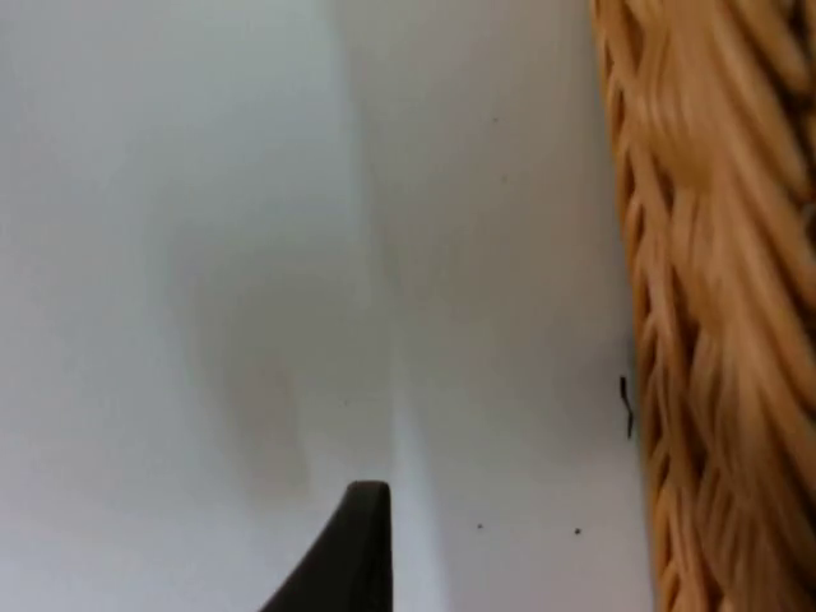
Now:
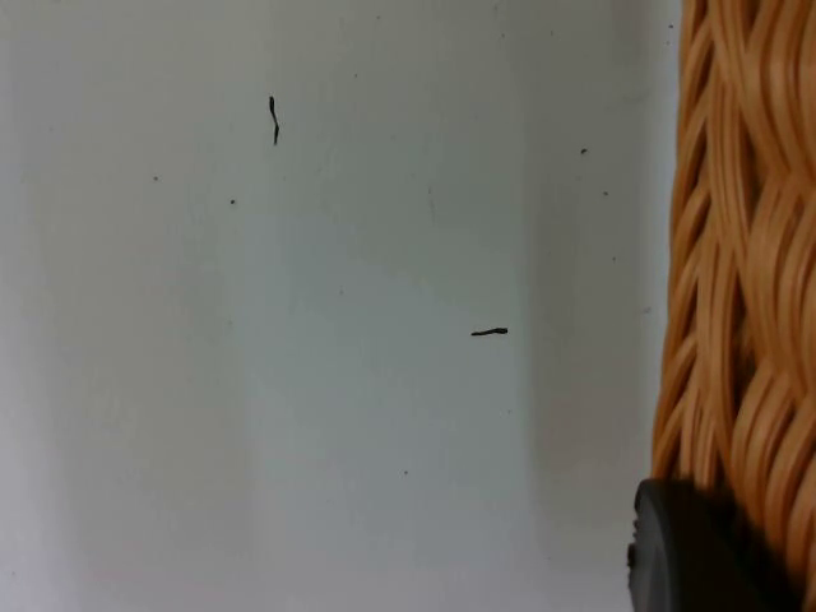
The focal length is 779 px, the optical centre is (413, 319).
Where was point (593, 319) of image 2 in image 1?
out of view
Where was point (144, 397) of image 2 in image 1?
out of view
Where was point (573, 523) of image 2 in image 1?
out of view
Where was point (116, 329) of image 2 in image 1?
out of view
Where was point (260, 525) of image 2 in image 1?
out of view
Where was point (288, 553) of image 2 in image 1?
out of view
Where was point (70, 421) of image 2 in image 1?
out of view
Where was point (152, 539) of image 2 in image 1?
out of view
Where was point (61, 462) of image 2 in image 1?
out of view
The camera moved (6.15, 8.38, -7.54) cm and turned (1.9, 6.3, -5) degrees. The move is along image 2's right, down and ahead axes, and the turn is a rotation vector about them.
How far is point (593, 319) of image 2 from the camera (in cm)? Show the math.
Match in image 1: out of view, so can't triangulate
Depth by eye ≈ 28.1 cm
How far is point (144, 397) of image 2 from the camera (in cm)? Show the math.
Match in image 1: out of view, so can't triangulate
Depth by eye ≈ 23.1 cm
